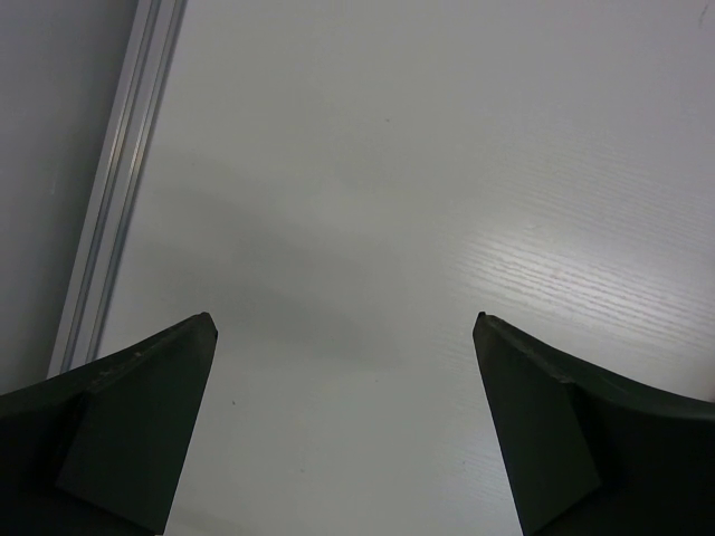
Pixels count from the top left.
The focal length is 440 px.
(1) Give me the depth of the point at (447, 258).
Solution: 30.1 cm
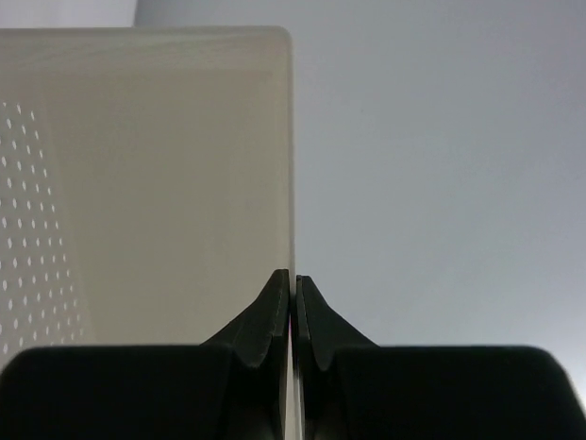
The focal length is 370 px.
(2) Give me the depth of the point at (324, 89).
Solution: 52.0 cm
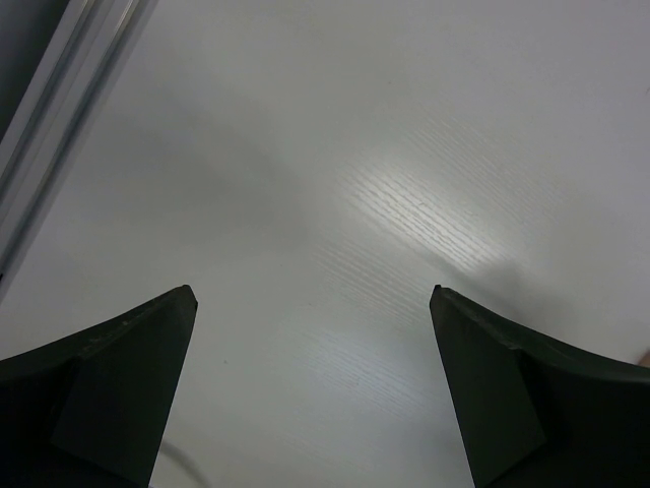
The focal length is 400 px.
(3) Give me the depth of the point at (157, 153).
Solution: 28.5 cm
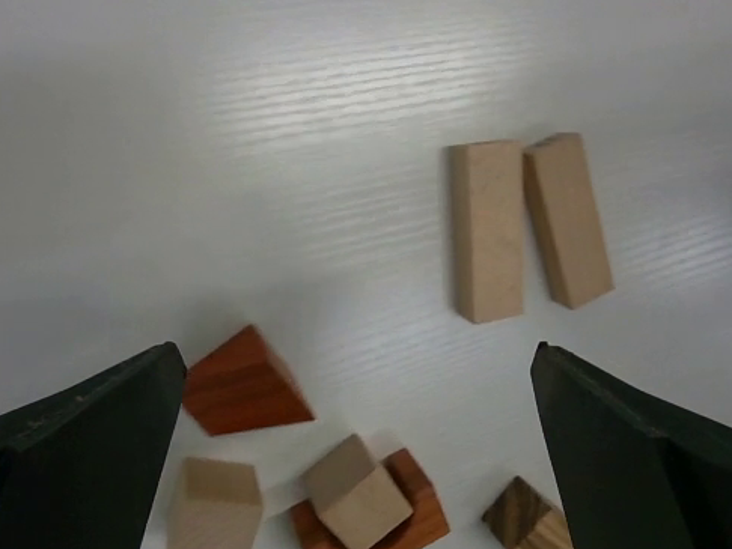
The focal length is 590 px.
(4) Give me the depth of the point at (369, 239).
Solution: 24.0 cm
